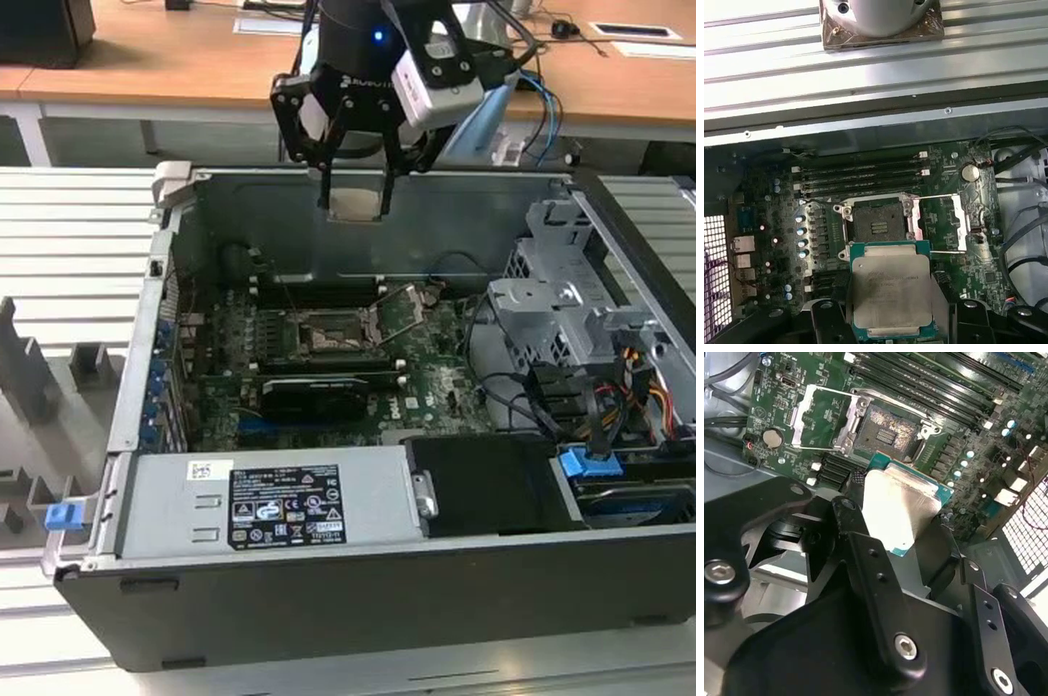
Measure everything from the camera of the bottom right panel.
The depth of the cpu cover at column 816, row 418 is two hundred ninety-nine millimetres.
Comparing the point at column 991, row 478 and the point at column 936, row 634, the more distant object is the point at column 991, row 478.
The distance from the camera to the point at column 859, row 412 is two hundred ninety millimetres.
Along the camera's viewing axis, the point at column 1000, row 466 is three hundred twenty-three millimetres out.
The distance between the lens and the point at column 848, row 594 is seventy-eight millimetres.
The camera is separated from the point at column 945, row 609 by ninety-one millimetres.
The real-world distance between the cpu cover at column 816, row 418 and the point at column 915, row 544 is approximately two hundred seven millimetres.
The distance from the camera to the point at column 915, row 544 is one hundred fifty-seven millimetres.
